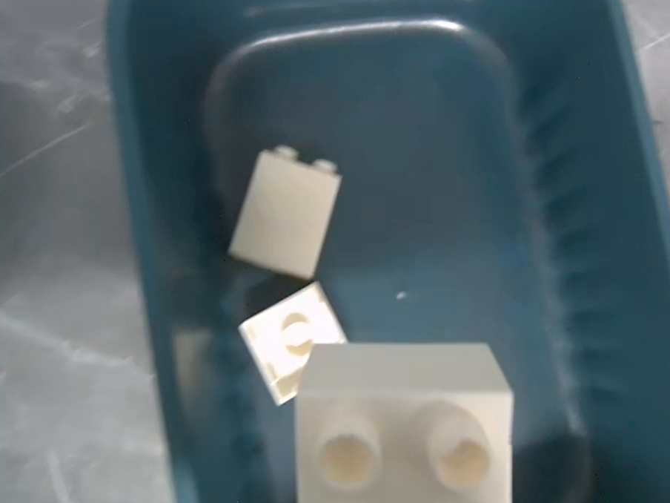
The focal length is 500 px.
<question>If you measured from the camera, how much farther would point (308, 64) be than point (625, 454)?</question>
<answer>around 40 mm</answer>
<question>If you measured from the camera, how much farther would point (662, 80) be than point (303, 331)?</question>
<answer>around 36 mm</answer>
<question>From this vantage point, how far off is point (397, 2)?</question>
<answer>around 214 mm</answer>
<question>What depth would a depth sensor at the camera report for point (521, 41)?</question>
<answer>around 206 mm</answer>
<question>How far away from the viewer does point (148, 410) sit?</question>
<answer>around 200 mm</answer>
